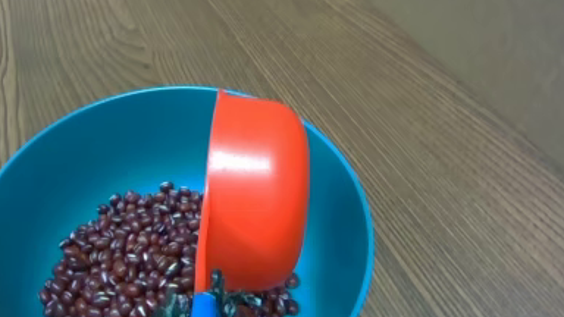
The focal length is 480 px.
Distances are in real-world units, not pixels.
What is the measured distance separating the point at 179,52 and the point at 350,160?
19.9 cm

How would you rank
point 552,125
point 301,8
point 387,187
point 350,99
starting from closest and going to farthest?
1. point 387,187
2. point 552,125
3. point 350,99
4. point 301,8

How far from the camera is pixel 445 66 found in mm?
463

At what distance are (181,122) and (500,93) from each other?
28.2 centimetres

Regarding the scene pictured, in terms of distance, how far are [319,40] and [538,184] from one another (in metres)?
0.230

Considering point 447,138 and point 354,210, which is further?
point 447,138

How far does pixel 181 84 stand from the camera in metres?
0.417

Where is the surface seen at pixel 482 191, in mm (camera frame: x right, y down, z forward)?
(141, 24, 362)

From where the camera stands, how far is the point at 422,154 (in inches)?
15.04

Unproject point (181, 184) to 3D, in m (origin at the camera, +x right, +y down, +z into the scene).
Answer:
(-0.060, 0.015, 0.278)

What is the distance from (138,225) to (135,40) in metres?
0.273

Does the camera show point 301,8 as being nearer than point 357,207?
No

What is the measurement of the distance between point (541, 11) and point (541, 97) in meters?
0.063

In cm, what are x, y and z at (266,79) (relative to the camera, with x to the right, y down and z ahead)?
(-1.5, -7.1, 43.1)

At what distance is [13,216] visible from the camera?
0.671 ft

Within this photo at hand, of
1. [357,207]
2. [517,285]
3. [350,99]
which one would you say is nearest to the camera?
[357,207]

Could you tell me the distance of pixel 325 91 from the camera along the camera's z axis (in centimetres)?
42.6

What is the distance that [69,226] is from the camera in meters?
0.238

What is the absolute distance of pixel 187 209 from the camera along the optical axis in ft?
0.862

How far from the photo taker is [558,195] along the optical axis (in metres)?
0.366

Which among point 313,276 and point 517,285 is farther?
point 517,285

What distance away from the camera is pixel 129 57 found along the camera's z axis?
43.7 cm

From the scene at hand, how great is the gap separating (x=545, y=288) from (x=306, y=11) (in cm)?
34.4
